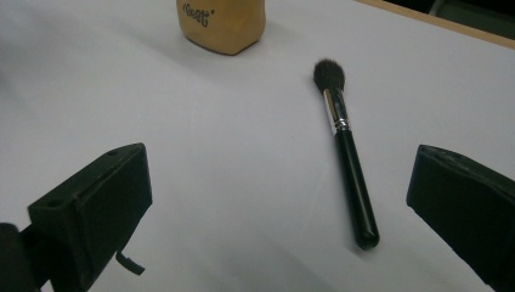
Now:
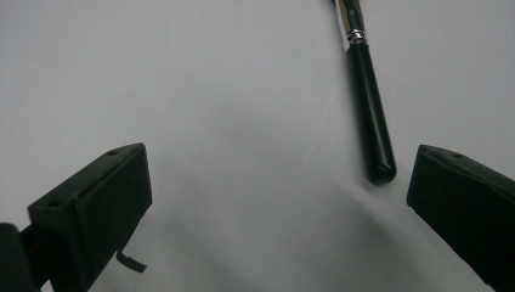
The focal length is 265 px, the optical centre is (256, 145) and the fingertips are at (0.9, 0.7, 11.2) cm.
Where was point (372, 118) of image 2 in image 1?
[357, 192]
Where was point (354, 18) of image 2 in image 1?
[339, 110]
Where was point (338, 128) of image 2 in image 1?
[330, 200]
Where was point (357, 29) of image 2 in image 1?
[342, 118]
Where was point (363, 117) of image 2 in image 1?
[350, 191]
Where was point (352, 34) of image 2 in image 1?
[338, 122]
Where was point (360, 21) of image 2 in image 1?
[344, 111]
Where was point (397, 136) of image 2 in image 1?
[380, 207]
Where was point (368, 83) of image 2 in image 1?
[353, 164]
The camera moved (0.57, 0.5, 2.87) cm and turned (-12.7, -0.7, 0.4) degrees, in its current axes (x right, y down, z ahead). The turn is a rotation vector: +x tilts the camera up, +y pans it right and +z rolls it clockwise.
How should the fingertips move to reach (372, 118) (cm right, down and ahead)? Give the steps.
In image 1: (357, 192)
Lens distortion: small
Corrected for the turn = (357, 192) rotated by (12.7, 0.7, -0.4) degrees = (359, 132)
Shift in y = 132 - 118 = 14 px
Pixels from centre = 132 - 145 = -13 px
Depth = (focal length * move down - pixels from centre * move ahead) / shift = (265 * 0.5 - (-13) * 2.87) / 14 = (132.5 - (-37.31)) / 14 = 169.81 / 14 = 12.1 cm
Right of the camera = (x - centre x) * depth / focal length = (372 - 256) * 12.1 / 265 = 5.3 cm
Down from the camera = (y - centre y) * depth / focal length = (118 - 145) * 12.1 / 265 = -1.2 cm
From the fingertips = (right, down, depth) - fingertips = (5.3, -1.2, 12.1) - (0.9, 0.7, 11.2) = (4.4, -1.9, 0.9) cm
Is that point where the fingertips would close? maybe
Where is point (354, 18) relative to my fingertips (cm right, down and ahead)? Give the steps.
In image 1: (339, 110)
Lens distortion: small
Corrected for the turn = (339, 110) rotated by (12.7, 0.7, -0.4) degrees = (347, 46)
Shift in y = 46 - 18 = 28 px
Pixels from centre = 46 - 145 = -99 px
Depth = (focal length * move down - pixels from centre * move ahead) / shift = (265 * 0.5 - (-99) * 2.87) / 28 = (132.5 - (-284.13)) / 28 = 416.63 / 28 = 14.9 cm
Right of the camera = (x - centre x) * depth / focal length = (354 - 256) * 14.9 / 265 = 5.5 cm
Down from the camera = (y - centre y) * depth / focal length = (18 - 145) * 14.9 / 265 = -7.1 cm
From the fingertips = (right, down, depth) - fingertips = (5.5, -7.1, 14.9) - (0.9, 0.7, 11.2) = (4.6, -7.8, 3.7) cm
Is that point where the fingertips would close? no
